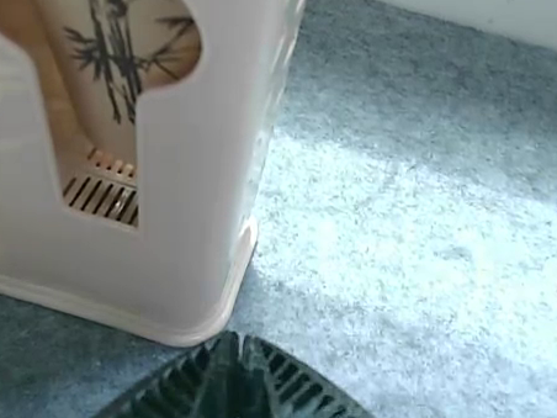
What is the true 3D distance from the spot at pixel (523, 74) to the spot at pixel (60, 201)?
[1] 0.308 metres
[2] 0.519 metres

[1] 0.308 metres

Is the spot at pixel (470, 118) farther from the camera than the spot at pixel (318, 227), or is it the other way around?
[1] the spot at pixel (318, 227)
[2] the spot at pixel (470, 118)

[2] the spot at pixel (470, 118)

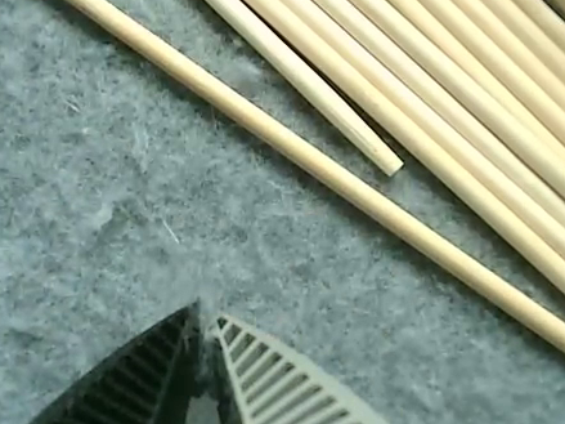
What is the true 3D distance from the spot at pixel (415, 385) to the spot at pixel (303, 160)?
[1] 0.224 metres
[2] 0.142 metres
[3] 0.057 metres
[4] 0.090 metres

[3] 0.057 metres

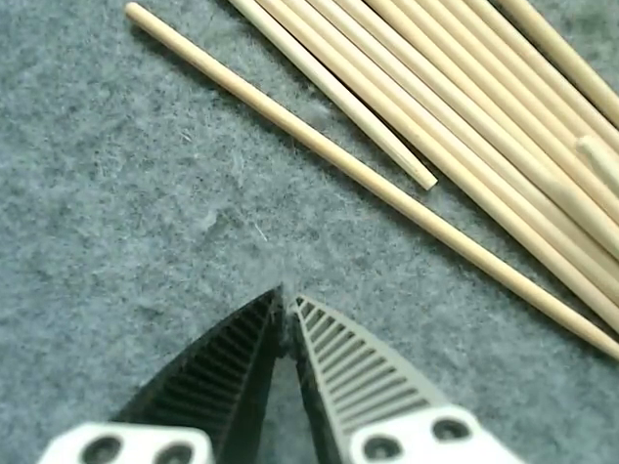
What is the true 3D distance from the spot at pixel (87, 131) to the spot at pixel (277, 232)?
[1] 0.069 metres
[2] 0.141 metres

[1] 0.069 metres

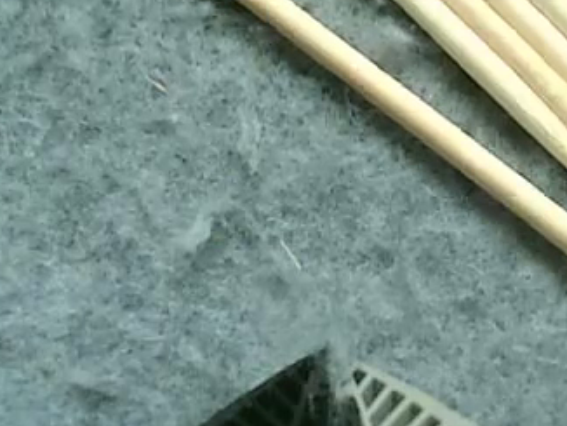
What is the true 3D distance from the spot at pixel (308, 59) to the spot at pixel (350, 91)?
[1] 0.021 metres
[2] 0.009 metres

[2] 0.009 metres

